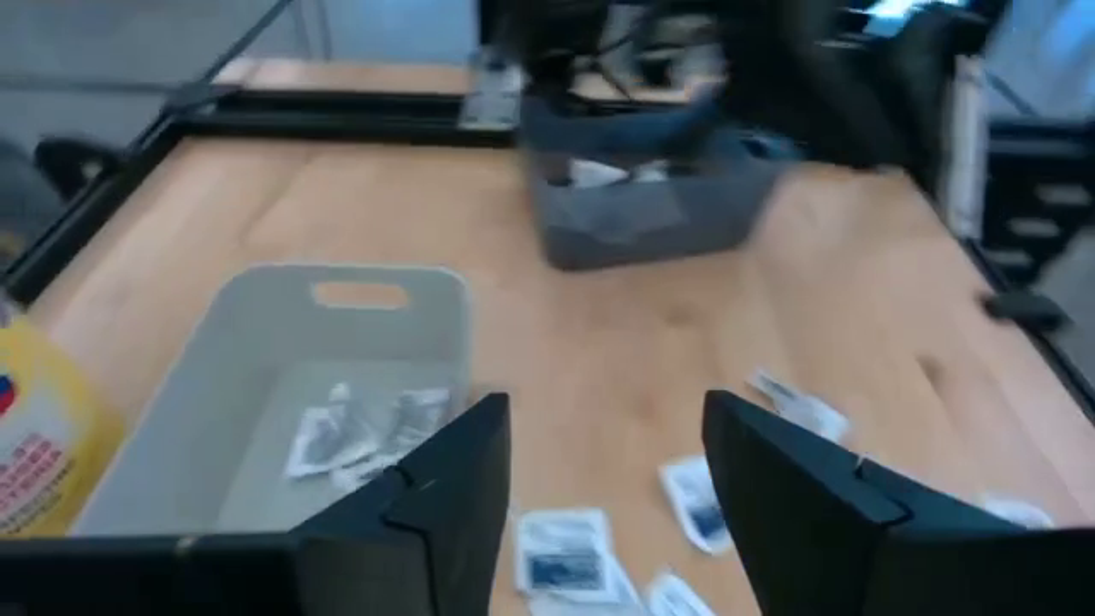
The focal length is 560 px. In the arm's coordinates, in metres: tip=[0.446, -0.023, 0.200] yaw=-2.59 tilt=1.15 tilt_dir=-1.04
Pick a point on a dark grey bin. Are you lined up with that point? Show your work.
Dark grey bin: at (642, 213)
Where the gripper would land, going straight down: below the picture
Error right in the picture ≈ 0.062 m
Error up in the picture ≈ 0.274 m
Picture right, in the arm's axes = (cos(yaw), sin(yaw)) = (cos(-2.59), sin(-2.59)) = (-0.852, -0.524)
Picture up, in the arm's axes = (-sin(yaw), cos(yaw)) = (0.524, -0.852)
Move = error right × picture right + error up × picture up = 0.062 × (-0.852, -0.524) + 0.274 × (0.524, -0.852) = (0.091, -0.266) m
Goal = tip + move = (0.446, -0.023) + (0.091, -0.266) = (0.537, -0.289) m
Length of the move = √(0.091² + (-0.266)²) = 0.281 m
Lined up (within 0.02 m)? 0.281 ≥ 0.02, so no
